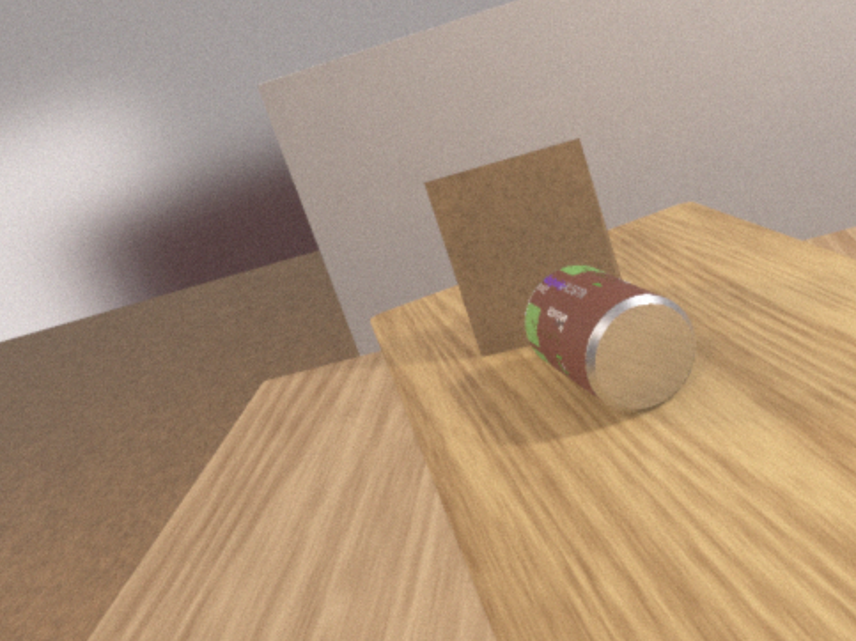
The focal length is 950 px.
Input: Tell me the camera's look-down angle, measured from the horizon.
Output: Approx. 18°
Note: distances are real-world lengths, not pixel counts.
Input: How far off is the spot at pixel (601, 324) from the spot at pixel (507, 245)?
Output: Approx. 18 cm
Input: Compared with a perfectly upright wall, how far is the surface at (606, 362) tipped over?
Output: Approx. 0°
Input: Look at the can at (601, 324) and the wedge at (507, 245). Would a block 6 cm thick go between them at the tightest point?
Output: No
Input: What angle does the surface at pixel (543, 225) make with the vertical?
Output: Approx. 0°
